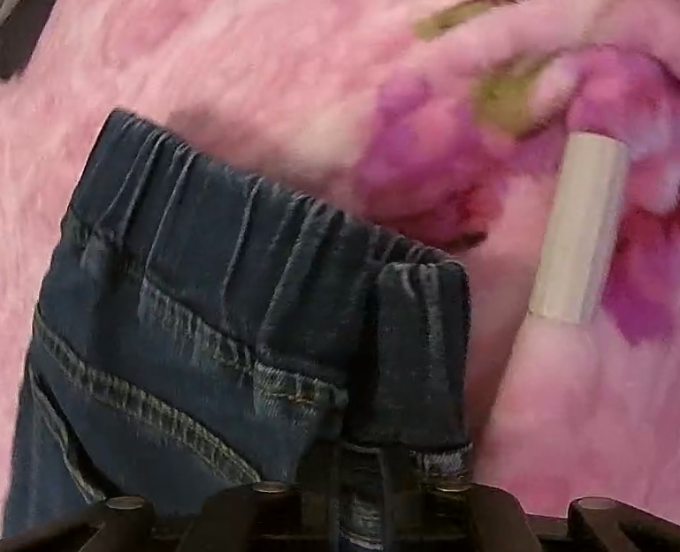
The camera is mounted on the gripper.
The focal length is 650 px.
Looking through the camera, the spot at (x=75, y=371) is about 22.4 cm away.
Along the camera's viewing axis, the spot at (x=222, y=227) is 19.4 cm out.
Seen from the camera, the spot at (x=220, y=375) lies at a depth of 18.2 cm.
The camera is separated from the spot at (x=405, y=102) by 18.9 cm.
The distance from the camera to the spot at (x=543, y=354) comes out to 16.3 cm.
